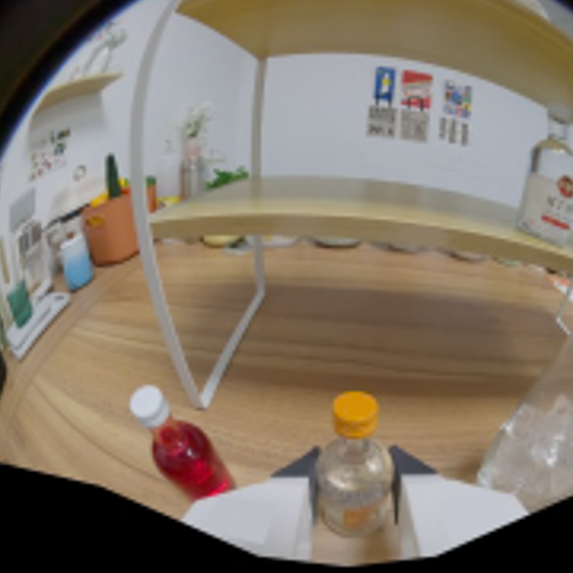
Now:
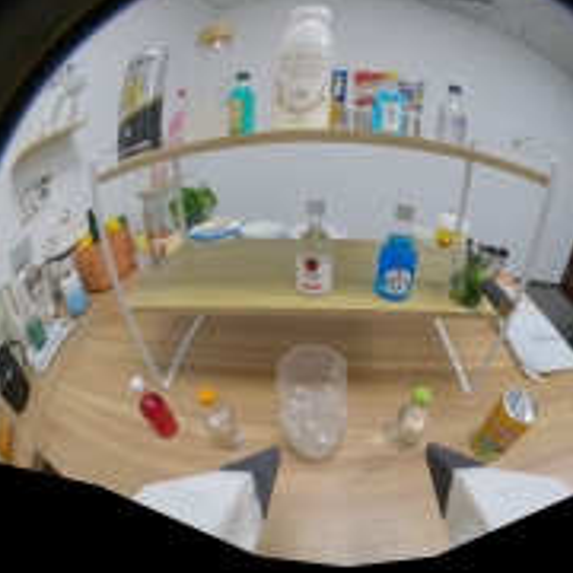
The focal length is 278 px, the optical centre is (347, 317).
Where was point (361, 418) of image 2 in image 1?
hidden
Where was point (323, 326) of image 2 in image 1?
[446, 320]
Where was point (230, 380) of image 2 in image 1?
[331, 397]
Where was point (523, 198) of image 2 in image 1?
hidden
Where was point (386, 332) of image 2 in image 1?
[521, 332]
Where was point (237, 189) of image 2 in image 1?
hidden
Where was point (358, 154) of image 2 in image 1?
[404, 156]
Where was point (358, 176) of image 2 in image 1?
[403, 179]
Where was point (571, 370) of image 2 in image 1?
out of view
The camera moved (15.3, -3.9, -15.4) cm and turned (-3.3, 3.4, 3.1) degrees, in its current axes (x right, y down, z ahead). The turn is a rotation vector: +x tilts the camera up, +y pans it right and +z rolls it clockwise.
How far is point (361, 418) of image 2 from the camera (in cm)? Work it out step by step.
Match in image 1: hidden, so can't triangulate
Depth ≈ 35.5 cm
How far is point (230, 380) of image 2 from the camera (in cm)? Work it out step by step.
Match in image 1: (331, 397)
Lens distortion: too large to triangulate
Depth ≈ 39.1 cm
